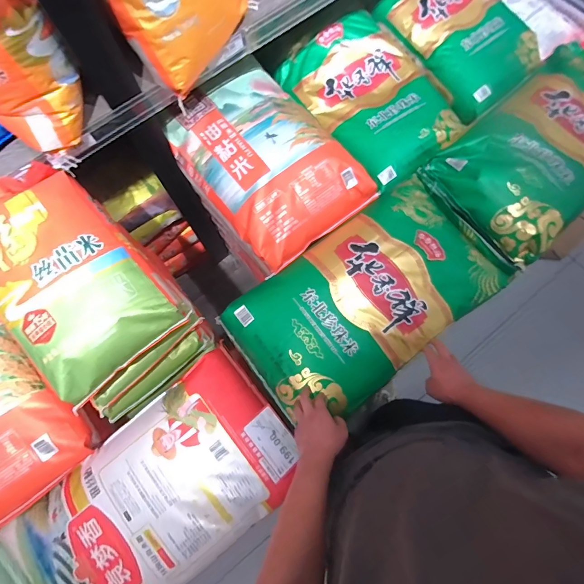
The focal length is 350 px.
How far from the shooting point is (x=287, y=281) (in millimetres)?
830

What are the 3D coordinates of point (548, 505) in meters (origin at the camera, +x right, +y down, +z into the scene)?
(0.196, 0.163, 0.266)

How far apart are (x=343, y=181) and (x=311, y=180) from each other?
0.282 feet

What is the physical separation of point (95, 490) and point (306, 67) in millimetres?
1197

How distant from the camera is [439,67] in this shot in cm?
107.5

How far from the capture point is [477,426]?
0.576 meters

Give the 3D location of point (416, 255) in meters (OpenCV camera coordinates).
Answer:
(0.297, -0.088, 0.831)

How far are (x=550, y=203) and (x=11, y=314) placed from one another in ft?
3.879

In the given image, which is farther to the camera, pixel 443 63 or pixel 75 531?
pixel 443 63

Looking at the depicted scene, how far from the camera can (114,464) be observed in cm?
74.0

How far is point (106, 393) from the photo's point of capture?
74.3 cm

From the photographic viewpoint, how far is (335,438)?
630 mm

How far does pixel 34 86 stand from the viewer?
0.590m

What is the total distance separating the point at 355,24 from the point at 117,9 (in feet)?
2.250

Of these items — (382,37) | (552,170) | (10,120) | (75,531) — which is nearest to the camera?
(10,120)

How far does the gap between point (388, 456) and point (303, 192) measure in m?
0.596

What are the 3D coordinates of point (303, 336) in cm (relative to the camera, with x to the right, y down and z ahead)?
(2.6, 10.1, 78.9)

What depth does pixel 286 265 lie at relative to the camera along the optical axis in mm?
861

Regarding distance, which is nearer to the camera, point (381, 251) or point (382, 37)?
point (381, 251)

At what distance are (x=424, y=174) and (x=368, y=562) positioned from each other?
870mm

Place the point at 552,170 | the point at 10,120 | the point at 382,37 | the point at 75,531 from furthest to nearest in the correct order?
the point at 382,37 → the point at 552,170 → the point at 75,531 → the point at 10,120

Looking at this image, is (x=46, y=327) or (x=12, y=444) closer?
(x=46, y=327)

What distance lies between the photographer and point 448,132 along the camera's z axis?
0.967 meters
